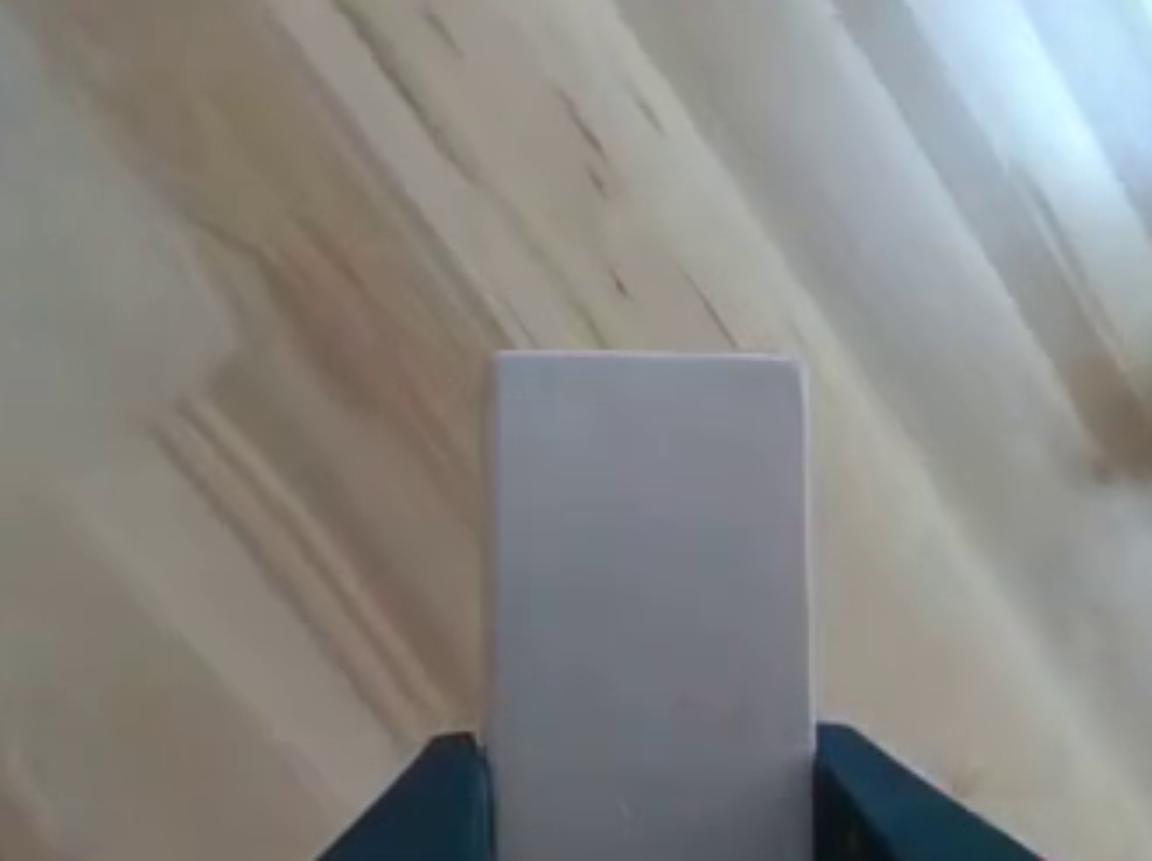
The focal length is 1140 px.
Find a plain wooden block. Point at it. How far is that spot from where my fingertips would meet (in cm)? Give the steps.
Where the fingertips would meet: pixel (640, 785), depth ≈ 10.9 cm
Plain wooden block: pixel (649, 446), depth ≈ 10.6 cm
Ahead = object depth − fingertip depth = 10.6 − 10.9 = -0.3 cm
Right of the fingertips ≈ 0.0 cm
Down from the fingertips ≈ -3.2 cm
Distance = √(ahead² + right² + down²) = √((-0.3)² + 0.0² + (-3.2)²) = 3.2 cm
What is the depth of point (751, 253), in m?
0.223
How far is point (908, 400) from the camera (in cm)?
23.8
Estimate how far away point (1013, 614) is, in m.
0.249
